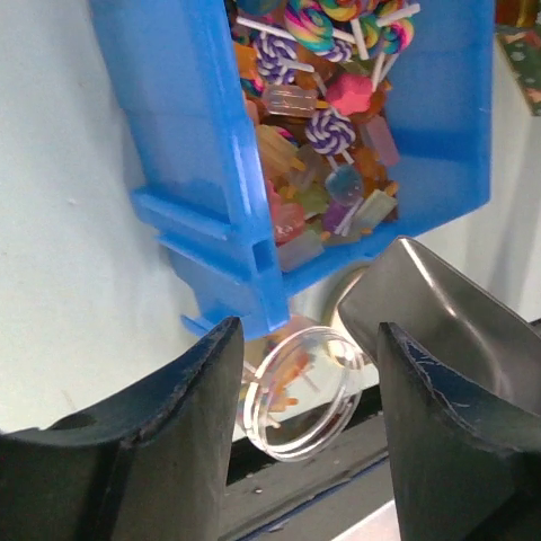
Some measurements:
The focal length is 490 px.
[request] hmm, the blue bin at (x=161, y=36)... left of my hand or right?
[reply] left
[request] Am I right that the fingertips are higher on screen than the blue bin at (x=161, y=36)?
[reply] no
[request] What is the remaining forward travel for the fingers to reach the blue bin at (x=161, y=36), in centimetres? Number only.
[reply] 8.0
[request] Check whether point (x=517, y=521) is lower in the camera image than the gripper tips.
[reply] yes
